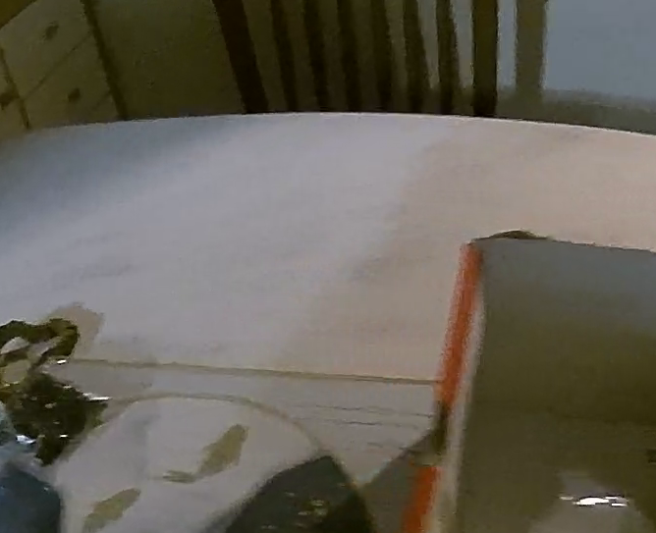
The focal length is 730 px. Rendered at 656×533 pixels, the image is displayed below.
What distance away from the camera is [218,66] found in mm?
1342

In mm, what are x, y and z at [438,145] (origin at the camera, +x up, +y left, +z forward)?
(98, -88, 579)

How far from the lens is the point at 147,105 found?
1421 millimetres

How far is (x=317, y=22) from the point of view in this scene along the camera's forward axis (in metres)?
1.17

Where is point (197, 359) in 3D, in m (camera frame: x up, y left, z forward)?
(-0.055, 0.078, 0.434)

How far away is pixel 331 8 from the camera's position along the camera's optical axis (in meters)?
1.16

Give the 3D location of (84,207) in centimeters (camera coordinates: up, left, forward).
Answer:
(5.3, 20.0, 58.6)

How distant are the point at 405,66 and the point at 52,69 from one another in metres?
0.60

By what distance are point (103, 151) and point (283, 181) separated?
7.78 inches

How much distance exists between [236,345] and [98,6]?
3.522 feet

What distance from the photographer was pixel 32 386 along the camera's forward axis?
413 mm

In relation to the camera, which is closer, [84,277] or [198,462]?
[198,462]

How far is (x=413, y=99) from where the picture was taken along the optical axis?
1.23 metres

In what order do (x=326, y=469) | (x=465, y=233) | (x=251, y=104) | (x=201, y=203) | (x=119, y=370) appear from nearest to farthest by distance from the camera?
(x=326, y=469) → (x=119, y=370) → (x=465, y=233) → (x=201, y=203) → (x=251, y=104)

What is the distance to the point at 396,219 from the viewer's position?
511mm

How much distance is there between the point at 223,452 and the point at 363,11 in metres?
0.95

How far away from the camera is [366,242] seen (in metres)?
0.50

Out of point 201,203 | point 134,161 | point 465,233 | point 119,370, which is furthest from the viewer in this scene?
point 134,161

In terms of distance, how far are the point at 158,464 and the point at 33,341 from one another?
0.476 feet

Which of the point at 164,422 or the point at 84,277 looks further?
the point at 84,277

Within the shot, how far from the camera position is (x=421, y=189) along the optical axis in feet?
1.76

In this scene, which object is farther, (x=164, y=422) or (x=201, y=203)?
(x=201, y=203)

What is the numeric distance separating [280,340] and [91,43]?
107.4 cm
